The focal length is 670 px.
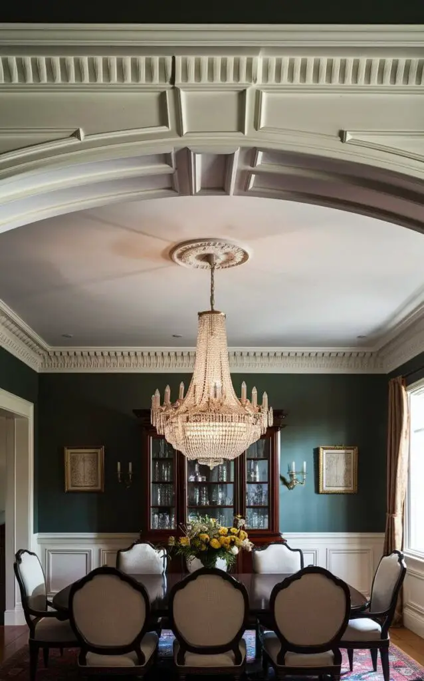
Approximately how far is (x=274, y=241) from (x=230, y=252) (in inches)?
12.1

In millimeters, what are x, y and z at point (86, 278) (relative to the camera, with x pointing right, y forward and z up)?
(-884, 4715, 431)

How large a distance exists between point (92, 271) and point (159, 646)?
10.7 feet

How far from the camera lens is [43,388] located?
7488 millimetres

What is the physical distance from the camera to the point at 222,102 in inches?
74.0

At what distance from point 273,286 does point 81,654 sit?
2733 millimetres

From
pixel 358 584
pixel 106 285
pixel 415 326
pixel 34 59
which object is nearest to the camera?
pixel 34 59

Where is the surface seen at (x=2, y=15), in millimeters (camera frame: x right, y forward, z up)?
(-563, 1810, 875)

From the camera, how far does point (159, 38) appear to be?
1.78 m

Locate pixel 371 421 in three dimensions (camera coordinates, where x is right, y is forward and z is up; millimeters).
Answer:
(1791, 7527, -912)

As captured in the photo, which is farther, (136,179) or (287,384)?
(287,384)

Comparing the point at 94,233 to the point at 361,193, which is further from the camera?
the point at 94,233

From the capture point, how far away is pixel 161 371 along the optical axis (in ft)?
24.7

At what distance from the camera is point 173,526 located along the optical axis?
6.99m

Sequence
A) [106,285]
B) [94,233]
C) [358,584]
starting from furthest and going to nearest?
[358,584] → [106,285] → [94,233]

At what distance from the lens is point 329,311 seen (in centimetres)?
573

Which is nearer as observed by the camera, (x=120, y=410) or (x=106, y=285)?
(x=106, y=285)

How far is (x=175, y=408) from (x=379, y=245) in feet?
5.83

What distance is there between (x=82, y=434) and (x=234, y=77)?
6048 mm

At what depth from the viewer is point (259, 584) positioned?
16.3 ft

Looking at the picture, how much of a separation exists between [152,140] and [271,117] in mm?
341

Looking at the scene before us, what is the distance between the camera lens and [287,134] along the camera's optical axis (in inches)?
74.2

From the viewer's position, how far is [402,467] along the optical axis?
652cm
